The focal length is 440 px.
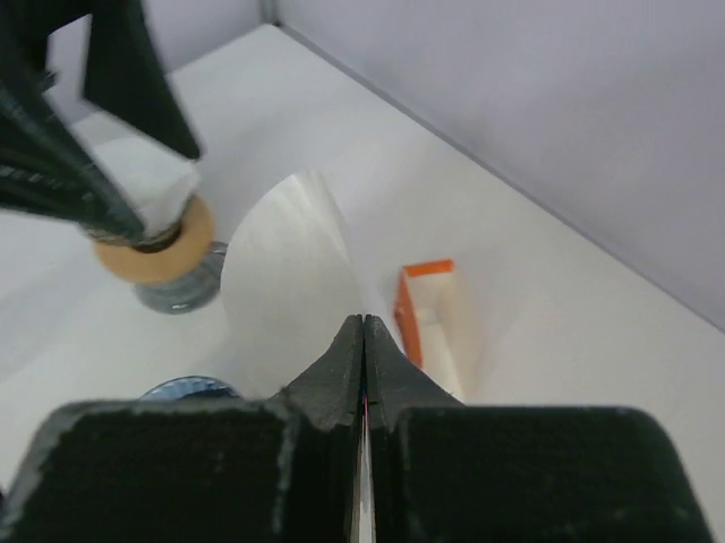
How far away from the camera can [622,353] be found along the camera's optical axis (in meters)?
0.556

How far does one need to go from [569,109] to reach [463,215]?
7.46 inches

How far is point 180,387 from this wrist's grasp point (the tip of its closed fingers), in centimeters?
22.6

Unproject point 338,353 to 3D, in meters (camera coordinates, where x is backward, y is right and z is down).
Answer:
(-0.105, -0.007, 0.019)

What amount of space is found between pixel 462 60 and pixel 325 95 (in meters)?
0.240

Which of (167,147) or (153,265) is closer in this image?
(167,147)

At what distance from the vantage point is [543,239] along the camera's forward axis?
0.632m

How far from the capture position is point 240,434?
3.2 centimetres

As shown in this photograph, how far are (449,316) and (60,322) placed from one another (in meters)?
0.447

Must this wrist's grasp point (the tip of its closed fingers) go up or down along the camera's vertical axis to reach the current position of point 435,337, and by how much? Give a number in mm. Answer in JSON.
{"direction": "down", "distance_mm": 46}

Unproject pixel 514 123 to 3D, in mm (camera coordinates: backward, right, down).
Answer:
(-615, 205, -210)

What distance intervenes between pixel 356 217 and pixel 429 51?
267 mm

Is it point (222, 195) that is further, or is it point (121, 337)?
point (222, 195)

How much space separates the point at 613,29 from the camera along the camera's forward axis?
1.499ft

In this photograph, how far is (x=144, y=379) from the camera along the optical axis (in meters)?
0.491

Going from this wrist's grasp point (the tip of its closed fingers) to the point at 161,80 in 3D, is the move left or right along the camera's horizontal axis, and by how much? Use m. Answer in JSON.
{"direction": "left", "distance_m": 0.118}

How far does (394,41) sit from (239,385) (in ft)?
1.789

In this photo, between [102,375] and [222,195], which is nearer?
[102,375]

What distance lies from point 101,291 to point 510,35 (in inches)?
23.28

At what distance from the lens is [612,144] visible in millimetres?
534

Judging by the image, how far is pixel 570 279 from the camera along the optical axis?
603mm

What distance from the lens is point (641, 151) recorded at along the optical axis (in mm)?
515

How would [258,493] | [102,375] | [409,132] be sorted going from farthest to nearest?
[409,132]
[102,375]
[258,493]

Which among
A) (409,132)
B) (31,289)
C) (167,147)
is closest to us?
(167,147)

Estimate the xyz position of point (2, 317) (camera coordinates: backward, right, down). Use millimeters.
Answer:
(-511, -426, 50)

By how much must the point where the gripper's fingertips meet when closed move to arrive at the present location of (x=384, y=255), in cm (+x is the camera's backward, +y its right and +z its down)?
(-44.7, 2.4, -4.3)

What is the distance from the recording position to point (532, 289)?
1.940ft
